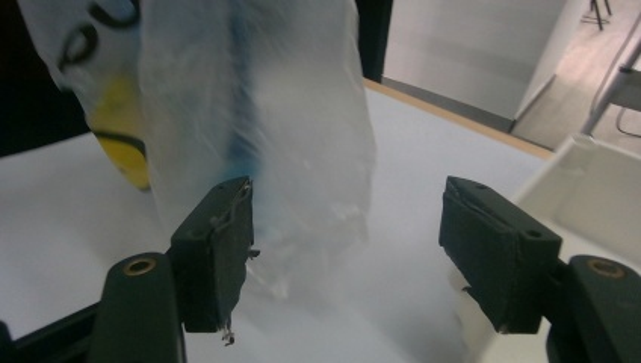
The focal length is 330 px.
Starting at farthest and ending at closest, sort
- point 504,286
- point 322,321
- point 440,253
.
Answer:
point 440,253, point 322,321, point 504,286

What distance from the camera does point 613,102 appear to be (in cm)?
134.0

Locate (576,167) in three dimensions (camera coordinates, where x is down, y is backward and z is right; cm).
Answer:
(-1.2, -27.1, 21.4)

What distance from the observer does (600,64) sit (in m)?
2.297

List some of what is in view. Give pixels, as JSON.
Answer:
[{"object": "bag", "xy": [287, 97]}]

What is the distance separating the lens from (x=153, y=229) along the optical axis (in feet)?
0.956

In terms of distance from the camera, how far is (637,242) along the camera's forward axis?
267 millimetres

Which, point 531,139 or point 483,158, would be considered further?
point 531,139

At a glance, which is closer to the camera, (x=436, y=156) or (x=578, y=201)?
(x=578, y=201)

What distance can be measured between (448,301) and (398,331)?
0.153 feet

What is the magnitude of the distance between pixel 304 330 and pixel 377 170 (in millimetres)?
193

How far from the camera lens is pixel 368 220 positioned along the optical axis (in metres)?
0.305

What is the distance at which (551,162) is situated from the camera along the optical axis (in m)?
0.240

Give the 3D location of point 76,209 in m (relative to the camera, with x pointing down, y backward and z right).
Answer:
(0.027, -0.308, -0.230)

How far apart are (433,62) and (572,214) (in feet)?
5.287

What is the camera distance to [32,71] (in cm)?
92.2

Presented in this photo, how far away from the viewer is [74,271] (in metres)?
0.258

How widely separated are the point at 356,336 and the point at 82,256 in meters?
0.230
